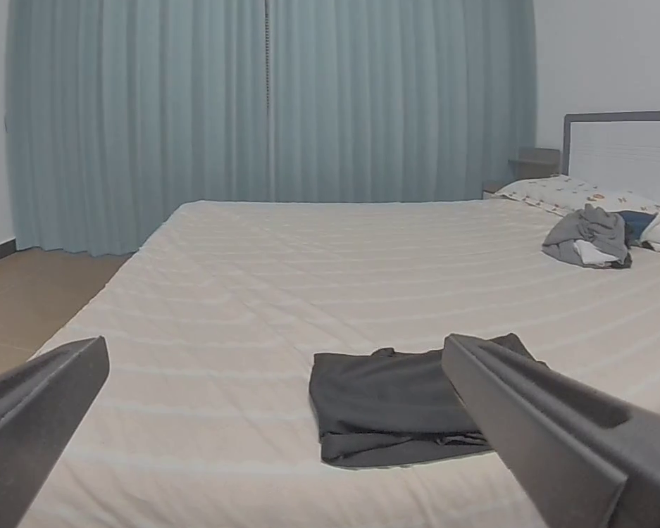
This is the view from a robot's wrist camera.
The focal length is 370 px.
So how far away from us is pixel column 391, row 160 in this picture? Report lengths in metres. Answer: About 2.014 m from the camera.
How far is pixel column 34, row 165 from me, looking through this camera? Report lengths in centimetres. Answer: It's about 169.6 cm away.
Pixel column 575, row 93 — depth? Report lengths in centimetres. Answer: Looks like 169.4 cm.
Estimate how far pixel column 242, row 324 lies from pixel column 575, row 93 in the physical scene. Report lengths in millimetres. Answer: Roughly 2098 mm in a straight line.
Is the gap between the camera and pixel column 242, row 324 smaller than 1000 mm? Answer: Yes
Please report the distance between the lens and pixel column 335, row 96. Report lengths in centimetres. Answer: Roughly 184.7 cm.
